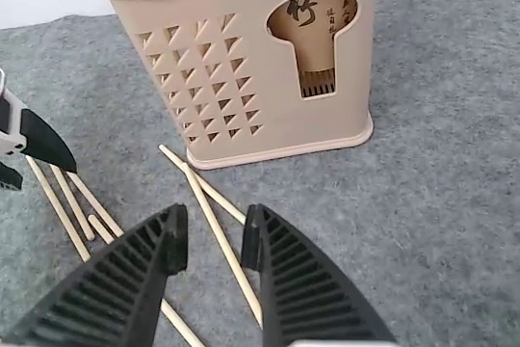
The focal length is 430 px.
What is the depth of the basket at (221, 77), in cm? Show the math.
Actual size: about 13.2 cm
Edge pixels: (142, 60), (371, 30)
Apparent size = sqrt((371 - 142)^2 + (60 - 30)^2) = 231 px
Distance = focal length * actual size / apparent size = 430 * 13.2 / 231 = 24.6 cm
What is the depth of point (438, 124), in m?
0.308
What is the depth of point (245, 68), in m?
0.260
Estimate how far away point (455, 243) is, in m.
0.255
